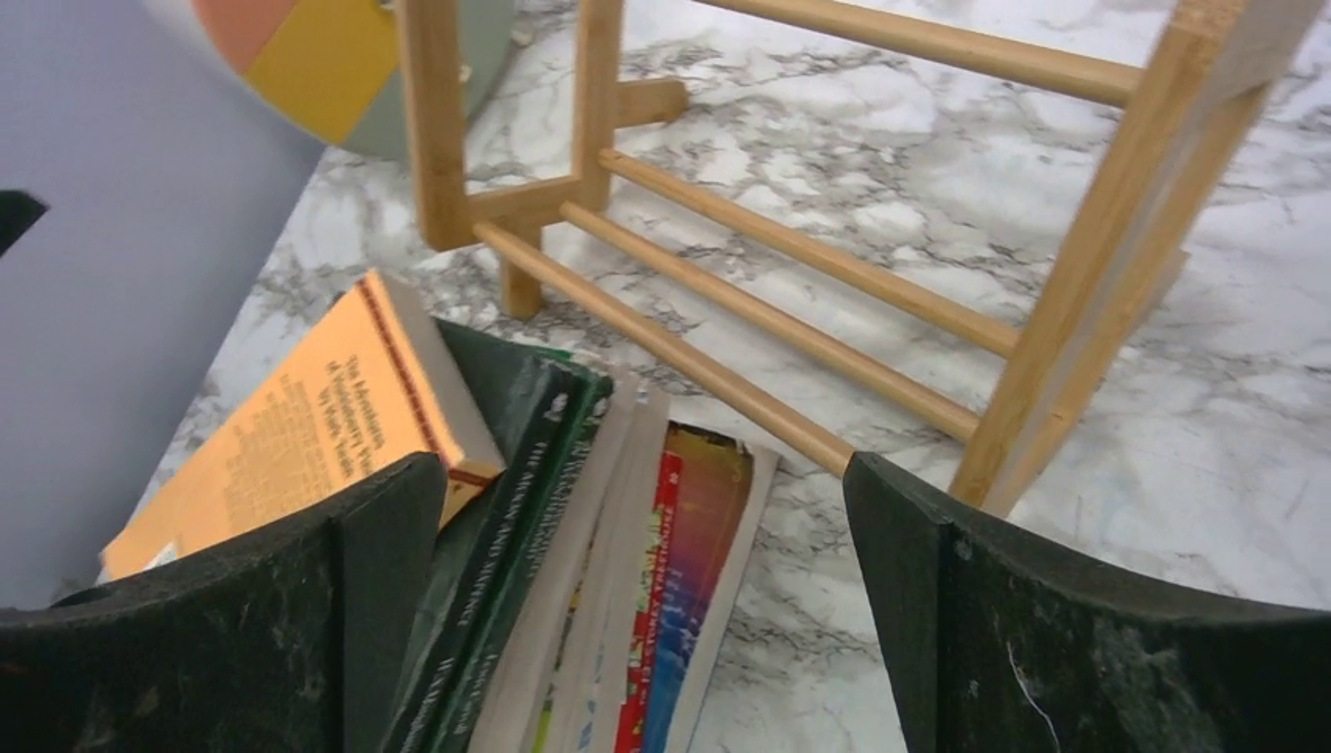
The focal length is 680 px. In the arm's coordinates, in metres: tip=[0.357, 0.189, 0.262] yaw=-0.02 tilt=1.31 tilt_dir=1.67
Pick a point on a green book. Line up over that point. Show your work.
Green book: at (525, 388)
Where the gripper would land: (856, 585)
Offset right in the picture: about -0.067 m
Offset up in the picture: about 0.048 m
Picture right, in the arm's axes = (cos(yaw), sin(yaw)) = (cos(-0.02), sin(-0.02)) = (1.000, -0.020)
Picture up, in the arm's axes = (-sin(yaw), cos(yaw)) = (0.020, 1.000)
Move = offset right * picture right + offset up * picture up = -0.067 * (1.000, -0.020) + 0.048 * (0.020, 1.000) = (-0.066, 0.049) m
Goal = tip + move = (0.357, 0.189) + (-0.066, 0.049) = (0.291, 0.238) m
Length of the move = sqrt((-0.066)^2 + 0.049^2) = 0.082 m
Lined up already (within 0.02 m)? 0.082 >= 0.02, so no
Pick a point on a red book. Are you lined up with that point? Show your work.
Red book: at (667, 477)
Where the gripper would land: (856, 585)
Offset right in the picture: about -0.090 m
Offset up in the picture: about 0.060 m
Picture right, in the arm's axes = (cos(yaw), sin(yaw)) = (cos(-0.02), sin(-0.02)) = (1.000, -0.020)
Picture up, in the arm's axes = (-sin(yaw), cos(yaw)) = (0.020, 1.000)
Move = offset right * picture right + offset up * picture up = -0.090 * (1.000, -0.020) + 0.060 * (0.020, 1.000) = (-0.089, 0.062) m
Goal = tip + move = (0.357, 0.189) + (-0.089, 0.062) = (0.268, 0.251) m
Length of the move = sqrt((-0.089)^2 + 0.062^2) = 0.108 m
Lined up (within 0.02 m)? 0.108 >= 0.02, so no
